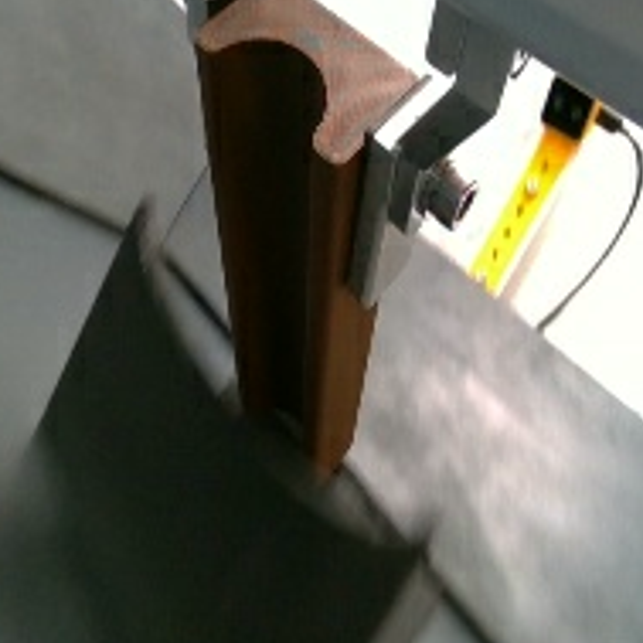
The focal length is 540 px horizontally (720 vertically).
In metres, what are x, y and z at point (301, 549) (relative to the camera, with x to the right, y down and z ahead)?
(-0.005, 0.042, 0.132)

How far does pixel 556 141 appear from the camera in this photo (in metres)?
0.528

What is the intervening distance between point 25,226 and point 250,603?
0.854 ft

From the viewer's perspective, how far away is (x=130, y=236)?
0.563ft

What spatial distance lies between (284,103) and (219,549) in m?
0.091

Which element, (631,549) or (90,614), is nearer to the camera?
(90,614)

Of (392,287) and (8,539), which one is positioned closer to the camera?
(8,539)

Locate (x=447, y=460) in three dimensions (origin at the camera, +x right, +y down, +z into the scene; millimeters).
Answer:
(85, 71, 377)

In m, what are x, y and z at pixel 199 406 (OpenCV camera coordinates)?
(-0.035, 0.018, 0.151)

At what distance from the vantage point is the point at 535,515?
14.30 inches

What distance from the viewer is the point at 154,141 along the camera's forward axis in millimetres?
470

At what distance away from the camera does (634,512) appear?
374 millimetres

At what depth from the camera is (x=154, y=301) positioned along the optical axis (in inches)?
6.44

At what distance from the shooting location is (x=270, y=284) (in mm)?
192

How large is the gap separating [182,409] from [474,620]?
241 mm

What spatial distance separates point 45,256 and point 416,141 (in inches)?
10.38

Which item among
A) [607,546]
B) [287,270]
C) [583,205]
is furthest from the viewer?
[583,205]

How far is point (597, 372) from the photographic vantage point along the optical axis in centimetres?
52.4

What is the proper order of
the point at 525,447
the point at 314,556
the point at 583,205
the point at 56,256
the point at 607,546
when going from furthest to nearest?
the point at 583,205 → the point at 525,447 → the point at 607,546 → the point at 56,256 → the point at 314,556

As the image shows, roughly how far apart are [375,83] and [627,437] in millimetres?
368

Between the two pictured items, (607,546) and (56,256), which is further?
(607,546)

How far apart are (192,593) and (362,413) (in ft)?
0.836

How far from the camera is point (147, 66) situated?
471 millimetres
